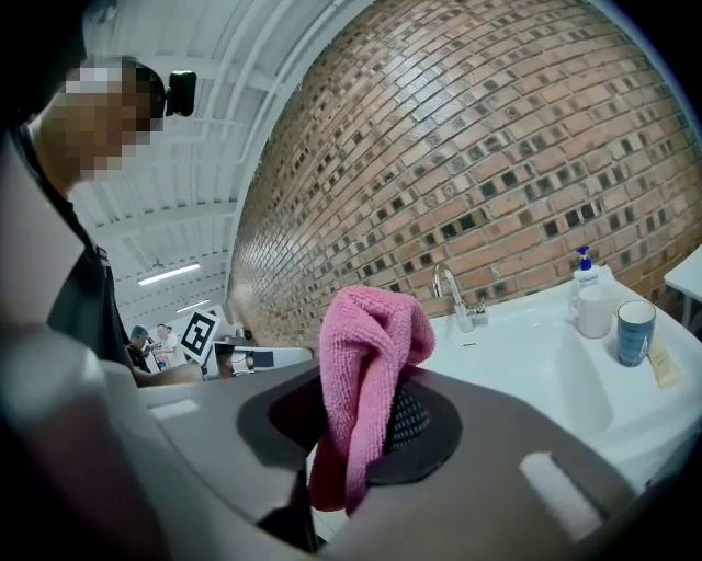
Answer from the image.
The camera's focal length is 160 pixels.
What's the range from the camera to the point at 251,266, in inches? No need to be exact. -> 77 inches
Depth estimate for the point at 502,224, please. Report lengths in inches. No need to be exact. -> 15 inches
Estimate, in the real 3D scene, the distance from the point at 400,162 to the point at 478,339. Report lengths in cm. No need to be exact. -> 67 centimetres
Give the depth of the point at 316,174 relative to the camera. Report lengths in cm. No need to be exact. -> 82 centimetres
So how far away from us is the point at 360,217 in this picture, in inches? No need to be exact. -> 29 inches
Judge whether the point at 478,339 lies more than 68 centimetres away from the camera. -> No
